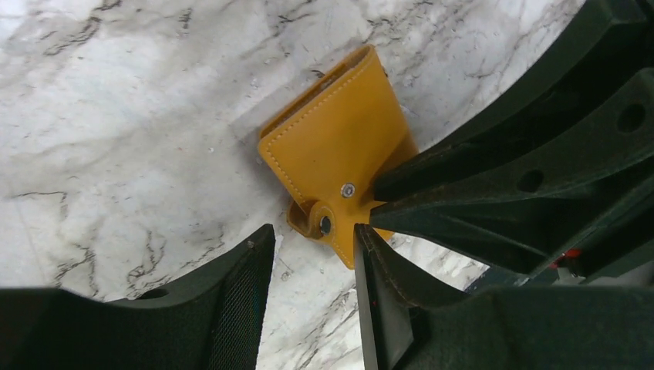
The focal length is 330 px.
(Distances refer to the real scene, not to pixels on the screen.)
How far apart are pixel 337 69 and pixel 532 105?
0.296ft

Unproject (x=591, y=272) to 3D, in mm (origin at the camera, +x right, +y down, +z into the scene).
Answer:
(108, 34, 137)

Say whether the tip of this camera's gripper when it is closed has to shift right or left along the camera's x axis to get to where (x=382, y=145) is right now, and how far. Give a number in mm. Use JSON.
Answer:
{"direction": "right", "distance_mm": 35}

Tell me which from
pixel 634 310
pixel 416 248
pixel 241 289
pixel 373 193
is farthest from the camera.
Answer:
pixel 416 248

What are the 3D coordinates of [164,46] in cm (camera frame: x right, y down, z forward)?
(-6.4, -5.6, 12.9)

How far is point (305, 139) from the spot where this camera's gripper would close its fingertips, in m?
0.041

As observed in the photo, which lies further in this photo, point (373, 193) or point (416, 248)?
point (416, 248)

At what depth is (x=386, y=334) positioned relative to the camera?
73 mm

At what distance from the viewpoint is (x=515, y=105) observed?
0.434ft

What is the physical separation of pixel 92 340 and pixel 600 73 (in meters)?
0.154

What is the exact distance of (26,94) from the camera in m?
0.114

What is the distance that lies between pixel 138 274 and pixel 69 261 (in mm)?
27

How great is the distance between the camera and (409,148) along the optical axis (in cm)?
19.3

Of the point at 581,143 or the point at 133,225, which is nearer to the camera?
the point at 581,143

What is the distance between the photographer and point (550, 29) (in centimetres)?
24.4

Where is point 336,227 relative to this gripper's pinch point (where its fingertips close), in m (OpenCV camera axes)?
(0.011, 0.002, 0.029)

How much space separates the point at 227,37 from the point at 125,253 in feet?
0.345

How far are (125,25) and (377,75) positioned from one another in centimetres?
10.7

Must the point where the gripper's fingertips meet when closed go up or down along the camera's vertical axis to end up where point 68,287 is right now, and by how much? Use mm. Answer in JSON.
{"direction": "down", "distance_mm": 24}

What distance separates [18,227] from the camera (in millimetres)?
126

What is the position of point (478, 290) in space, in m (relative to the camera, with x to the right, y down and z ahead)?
(0.147, 0.101, 0.331)

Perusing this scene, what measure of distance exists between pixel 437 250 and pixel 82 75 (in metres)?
0.250

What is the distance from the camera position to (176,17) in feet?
0.420

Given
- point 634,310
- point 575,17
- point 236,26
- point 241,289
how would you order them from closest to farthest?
point 634,310
point 241,289
point 575,17
point 236,26

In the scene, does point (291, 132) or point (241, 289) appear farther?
point (291, 132)

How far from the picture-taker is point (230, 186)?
0.163m

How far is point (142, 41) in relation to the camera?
0.410ft
